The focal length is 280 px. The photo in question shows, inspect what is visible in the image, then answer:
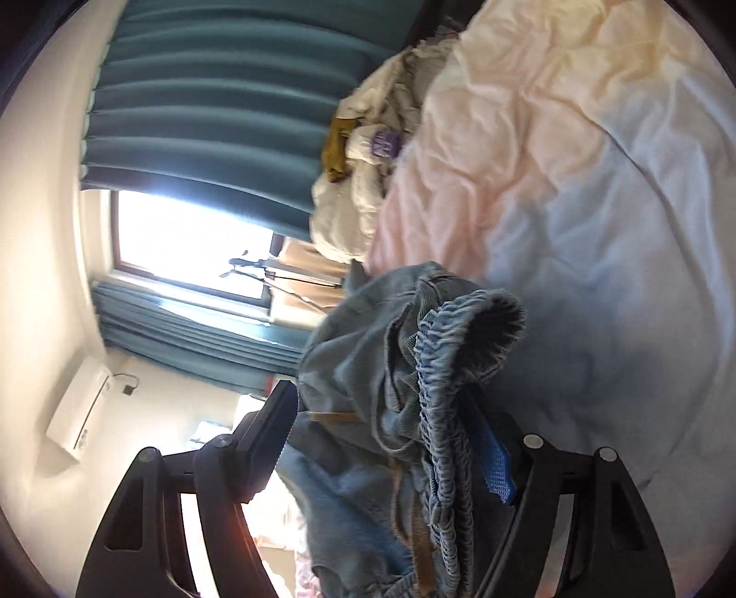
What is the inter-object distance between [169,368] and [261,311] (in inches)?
38.47

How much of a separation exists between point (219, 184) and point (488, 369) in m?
1.497

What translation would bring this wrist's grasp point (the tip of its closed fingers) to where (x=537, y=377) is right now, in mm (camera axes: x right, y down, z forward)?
(94, 3, 13)

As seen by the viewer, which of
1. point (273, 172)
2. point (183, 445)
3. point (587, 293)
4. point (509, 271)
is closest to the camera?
point (587, 293)

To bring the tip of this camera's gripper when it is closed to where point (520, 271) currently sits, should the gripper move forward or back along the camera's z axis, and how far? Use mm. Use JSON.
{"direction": "forward", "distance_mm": 47}

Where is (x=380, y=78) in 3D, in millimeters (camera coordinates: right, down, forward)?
(19, -718, 662)

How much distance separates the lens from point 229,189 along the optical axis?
121.2 centimetres

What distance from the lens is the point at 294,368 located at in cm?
188.2

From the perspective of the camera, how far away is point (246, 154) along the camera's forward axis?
44.27 inches

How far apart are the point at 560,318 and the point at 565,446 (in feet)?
0.238

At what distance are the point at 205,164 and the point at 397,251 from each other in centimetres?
132.2

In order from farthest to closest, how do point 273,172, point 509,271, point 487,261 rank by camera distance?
point 273,172 → point 487,261 → point 509,271

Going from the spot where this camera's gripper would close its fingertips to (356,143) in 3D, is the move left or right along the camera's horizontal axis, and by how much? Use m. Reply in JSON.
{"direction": "left", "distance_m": 0.056}

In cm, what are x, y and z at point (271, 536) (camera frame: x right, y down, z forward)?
(-50.9, 111.8, 98.6)

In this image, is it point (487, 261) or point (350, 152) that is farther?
point (350, 152)

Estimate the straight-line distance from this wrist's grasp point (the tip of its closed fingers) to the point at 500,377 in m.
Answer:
0.094

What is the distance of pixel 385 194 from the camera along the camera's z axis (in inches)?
33.53

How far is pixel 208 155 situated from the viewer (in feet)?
3.549

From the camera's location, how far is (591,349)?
0.369 feet

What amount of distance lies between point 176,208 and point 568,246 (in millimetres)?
1925

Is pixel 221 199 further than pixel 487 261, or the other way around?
pixel 221 199

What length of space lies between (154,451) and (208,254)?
1869 mm

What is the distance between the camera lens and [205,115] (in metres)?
0.959

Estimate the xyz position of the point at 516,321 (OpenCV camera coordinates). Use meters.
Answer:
(0.056, 0.005, 0.102)

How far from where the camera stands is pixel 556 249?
151 mm

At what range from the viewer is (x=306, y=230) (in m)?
1.385
